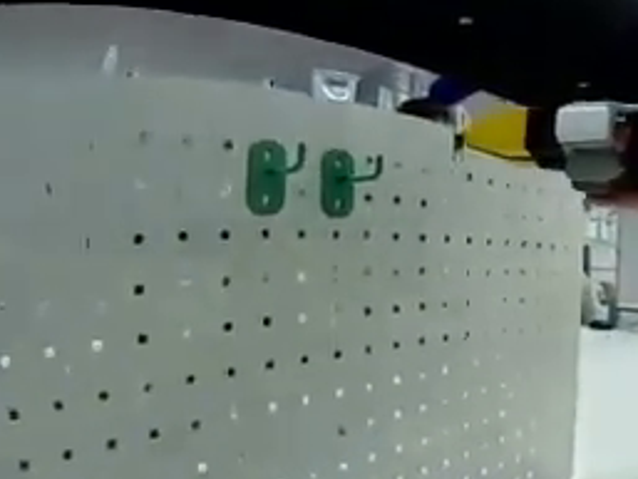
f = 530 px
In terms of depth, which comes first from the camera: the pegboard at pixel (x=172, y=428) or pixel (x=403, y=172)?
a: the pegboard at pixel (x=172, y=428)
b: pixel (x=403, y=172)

a

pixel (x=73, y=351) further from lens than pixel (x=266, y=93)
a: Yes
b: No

b

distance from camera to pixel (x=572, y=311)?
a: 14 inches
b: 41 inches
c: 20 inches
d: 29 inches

c

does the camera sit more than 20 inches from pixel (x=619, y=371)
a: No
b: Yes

b

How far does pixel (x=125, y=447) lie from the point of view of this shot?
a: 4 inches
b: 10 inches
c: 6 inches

b

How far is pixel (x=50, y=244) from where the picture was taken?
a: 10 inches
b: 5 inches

a

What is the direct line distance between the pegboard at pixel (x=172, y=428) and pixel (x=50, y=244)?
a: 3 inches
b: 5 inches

b

